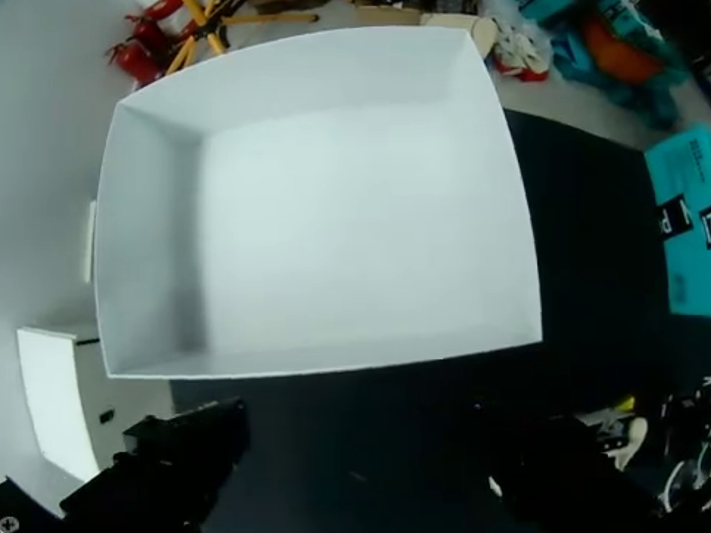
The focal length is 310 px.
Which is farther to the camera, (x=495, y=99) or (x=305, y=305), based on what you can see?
(x=305, y=305)

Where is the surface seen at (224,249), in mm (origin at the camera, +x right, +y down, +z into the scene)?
(-158, -23, 353)

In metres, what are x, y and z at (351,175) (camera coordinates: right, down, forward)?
(-0.005, -0.106, 0.353)

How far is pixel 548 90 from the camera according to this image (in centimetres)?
127.3

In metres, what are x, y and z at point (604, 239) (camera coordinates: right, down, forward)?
(0.353, -0.049, 0.339)

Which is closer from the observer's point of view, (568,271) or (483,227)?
(483,227)

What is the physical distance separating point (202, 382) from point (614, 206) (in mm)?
635

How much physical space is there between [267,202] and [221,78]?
15.8 cm

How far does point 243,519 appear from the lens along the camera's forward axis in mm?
325

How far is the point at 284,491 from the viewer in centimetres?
32.7

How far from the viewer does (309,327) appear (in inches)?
13.48

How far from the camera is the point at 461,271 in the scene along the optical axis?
34.0 centimetres

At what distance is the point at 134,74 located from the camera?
1.296 ft

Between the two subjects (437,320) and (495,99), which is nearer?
(495,99)

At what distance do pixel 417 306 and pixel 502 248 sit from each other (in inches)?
4.92

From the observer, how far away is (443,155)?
0.351 m

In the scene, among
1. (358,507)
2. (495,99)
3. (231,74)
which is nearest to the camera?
(495,99)

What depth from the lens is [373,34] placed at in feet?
0.767

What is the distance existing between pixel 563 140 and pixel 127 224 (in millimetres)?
570

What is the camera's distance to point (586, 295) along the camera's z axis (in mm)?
334

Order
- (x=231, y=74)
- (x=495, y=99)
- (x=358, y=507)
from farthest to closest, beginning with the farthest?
(x=358, y=507) → (x=231, y=74) → (x=495, y=99)

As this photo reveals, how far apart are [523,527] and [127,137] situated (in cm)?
76.1

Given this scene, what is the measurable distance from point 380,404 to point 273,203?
266mm
